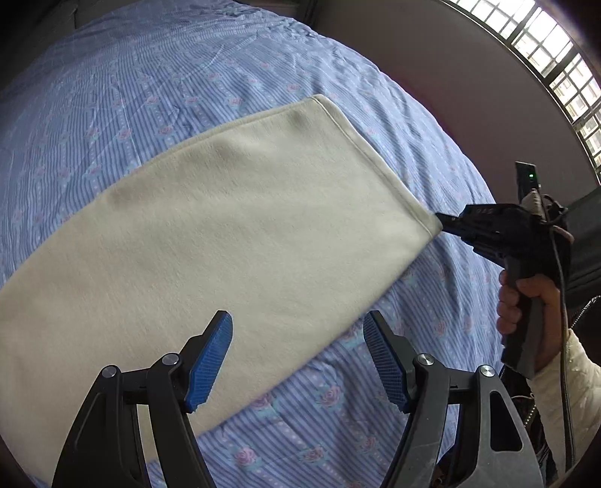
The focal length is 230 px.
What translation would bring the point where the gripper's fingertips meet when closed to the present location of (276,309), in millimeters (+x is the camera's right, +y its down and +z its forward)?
(-17, 10, 49)

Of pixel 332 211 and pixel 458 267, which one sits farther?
pixel 458 267

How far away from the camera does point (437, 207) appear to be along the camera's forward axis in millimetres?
286

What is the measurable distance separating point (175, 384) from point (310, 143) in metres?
0.255

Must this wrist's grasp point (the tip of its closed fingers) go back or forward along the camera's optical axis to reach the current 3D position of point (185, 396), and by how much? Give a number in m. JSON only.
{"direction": "back", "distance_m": 0.072}

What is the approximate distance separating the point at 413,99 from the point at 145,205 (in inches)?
22.39

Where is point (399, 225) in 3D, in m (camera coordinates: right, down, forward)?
(0.109, -0.031, 0.231)

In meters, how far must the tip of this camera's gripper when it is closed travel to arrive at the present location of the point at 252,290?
0.061

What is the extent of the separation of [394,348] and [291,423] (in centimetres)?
14.1

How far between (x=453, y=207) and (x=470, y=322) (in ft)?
0.580

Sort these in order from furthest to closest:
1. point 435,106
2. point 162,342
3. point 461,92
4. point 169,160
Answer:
point 435,106
point 461,92
point 169,160
point 162,342

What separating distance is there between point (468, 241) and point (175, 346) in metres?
0.328

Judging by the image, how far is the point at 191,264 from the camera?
175 mm

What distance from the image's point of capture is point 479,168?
96.2 cm

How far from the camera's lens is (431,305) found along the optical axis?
238 millimetres

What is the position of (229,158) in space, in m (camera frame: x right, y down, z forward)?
(-0.070, -0.098, 0.215)

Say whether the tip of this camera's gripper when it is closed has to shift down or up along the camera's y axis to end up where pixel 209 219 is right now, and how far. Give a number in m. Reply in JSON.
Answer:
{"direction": "up", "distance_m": 0.065}

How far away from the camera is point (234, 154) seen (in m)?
0.218

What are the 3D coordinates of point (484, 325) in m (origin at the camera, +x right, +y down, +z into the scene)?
(0.282, 0.108, 0.252)

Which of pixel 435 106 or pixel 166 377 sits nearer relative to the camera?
pixel 166 377

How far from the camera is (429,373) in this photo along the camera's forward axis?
0.064 meters

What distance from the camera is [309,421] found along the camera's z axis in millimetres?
164

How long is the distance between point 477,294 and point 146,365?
407 mm

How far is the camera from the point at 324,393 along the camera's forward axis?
0.172 m

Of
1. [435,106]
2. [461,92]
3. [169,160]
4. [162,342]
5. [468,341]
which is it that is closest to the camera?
[162,342]

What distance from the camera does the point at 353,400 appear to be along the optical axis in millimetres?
180

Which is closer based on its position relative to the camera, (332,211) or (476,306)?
(332,211)
